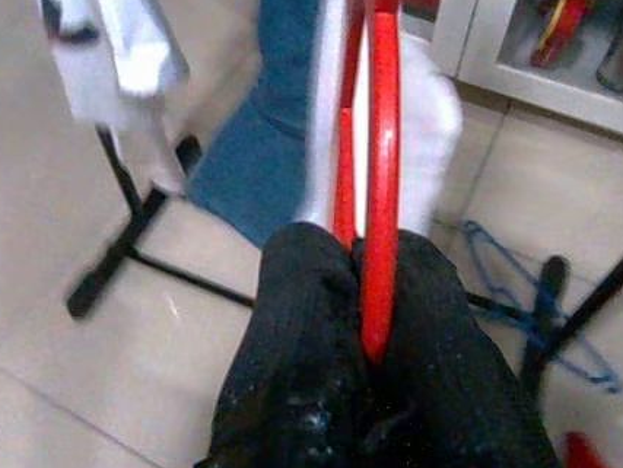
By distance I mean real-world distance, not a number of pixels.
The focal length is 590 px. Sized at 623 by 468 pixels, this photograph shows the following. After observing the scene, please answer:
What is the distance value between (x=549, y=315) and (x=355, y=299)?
3.012ft

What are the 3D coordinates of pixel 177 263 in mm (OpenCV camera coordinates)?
(-220, 47, 959)

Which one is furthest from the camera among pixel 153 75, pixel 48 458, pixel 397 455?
pixel 48 458

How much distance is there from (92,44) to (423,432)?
473 mm

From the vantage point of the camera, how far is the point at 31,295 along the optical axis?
3.036 ft

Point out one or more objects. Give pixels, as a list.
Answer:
- blue hanger (582, 356)

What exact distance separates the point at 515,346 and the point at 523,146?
41.3 centimetres

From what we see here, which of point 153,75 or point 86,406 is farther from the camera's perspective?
point 86,406

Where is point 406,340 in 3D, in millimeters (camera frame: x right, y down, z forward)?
(11, 12, 68)

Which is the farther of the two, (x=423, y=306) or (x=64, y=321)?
(x=64, y=321)

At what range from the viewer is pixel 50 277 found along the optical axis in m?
0.942

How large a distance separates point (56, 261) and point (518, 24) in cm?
91.8

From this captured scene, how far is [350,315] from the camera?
0.071m

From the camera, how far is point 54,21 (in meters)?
0.436

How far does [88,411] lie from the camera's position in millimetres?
840

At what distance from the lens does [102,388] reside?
0.856 m

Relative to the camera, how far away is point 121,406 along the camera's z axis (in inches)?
33.25

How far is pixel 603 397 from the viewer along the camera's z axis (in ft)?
2.864
